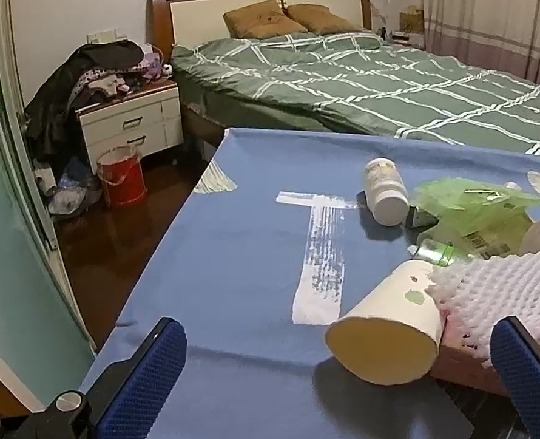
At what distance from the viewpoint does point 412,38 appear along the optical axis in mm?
3152

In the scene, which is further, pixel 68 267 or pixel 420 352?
pixel 68 267

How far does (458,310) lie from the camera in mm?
212

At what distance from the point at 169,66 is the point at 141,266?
1236mm

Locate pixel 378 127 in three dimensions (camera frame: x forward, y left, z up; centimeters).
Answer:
(110.2, -33.2, 28.7)

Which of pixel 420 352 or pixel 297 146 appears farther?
pixel 297 146

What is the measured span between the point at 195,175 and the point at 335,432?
6.506 feet

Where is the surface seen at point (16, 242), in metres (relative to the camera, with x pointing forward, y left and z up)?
(0.665, 0.549, -0.047)

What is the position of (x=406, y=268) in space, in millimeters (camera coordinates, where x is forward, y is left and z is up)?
(267, -102, -37)

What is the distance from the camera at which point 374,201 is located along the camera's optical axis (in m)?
0.391

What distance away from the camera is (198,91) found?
1.847 meters

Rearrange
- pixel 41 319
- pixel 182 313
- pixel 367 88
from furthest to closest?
pixel 367 88 > pixel 41 319 > pixel 182 313

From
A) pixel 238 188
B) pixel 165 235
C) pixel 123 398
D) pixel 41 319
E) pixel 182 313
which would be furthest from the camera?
pixel 41 319

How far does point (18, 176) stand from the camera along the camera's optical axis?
1.257m

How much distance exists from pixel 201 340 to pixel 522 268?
10.36 inches

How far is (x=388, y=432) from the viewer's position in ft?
0.694

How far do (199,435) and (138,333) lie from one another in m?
0.109

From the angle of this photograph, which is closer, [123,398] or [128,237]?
[123,398]

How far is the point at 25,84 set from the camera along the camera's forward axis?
1.760 metres

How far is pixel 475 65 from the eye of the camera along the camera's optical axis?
2779mm

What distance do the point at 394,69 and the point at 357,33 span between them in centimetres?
82.1

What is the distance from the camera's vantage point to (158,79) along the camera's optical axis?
79.18 inches

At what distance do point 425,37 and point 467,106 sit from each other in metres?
2.264
